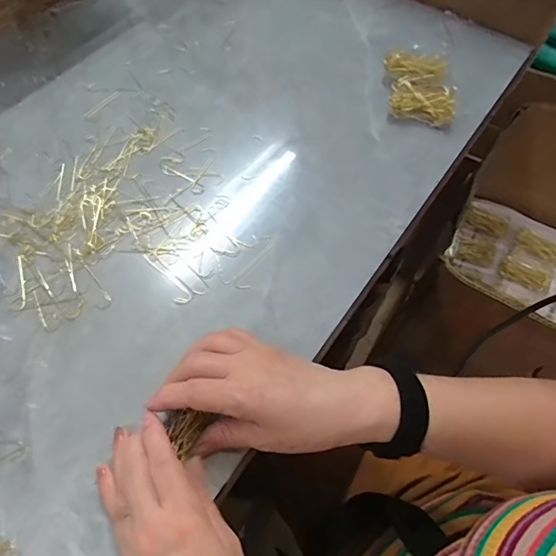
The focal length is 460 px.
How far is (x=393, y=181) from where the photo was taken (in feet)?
1.645

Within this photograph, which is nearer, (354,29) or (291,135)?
(291,135)

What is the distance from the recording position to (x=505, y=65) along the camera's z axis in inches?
24.63

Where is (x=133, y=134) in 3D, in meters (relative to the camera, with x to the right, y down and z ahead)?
(-0.163, -0.162, 0.500)

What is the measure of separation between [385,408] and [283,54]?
48.3 centimetres

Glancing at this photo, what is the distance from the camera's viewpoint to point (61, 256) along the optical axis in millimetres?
415

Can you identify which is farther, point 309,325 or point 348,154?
point 348,154

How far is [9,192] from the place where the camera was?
45.2 cm

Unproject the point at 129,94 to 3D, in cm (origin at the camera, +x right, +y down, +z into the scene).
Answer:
(-18.1, -22.4, 53.5)

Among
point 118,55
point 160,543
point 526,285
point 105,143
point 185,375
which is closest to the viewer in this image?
point 160,543

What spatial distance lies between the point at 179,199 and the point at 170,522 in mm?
297

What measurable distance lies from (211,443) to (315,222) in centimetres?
23.1

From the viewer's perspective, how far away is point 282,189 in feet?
1.554

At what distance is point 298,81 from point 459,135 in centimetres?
20.4

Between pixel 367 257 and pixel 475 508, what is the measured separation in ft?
0.776

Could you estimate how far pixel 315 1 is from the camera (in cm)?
67.9

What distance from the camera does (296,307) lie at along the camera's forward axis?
40.7 cm

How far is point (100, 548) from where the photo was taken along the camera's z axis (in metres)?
0.308

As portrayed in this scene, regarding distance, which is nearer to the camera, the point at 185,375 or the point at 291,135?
the point at 185,375

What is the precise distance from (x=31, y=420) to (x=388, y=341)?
553 mm

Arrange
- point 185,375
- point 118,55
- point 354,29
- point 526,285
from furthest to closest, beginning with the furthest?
point 526,285 > point 354,29 > point 118,55 > point 185,375

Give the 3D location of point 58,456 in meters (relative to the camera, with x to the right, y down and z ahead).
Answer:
(-0.163, 0.131, 0.332)

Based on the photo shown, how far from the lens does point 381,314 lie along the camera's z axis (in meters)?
1.057
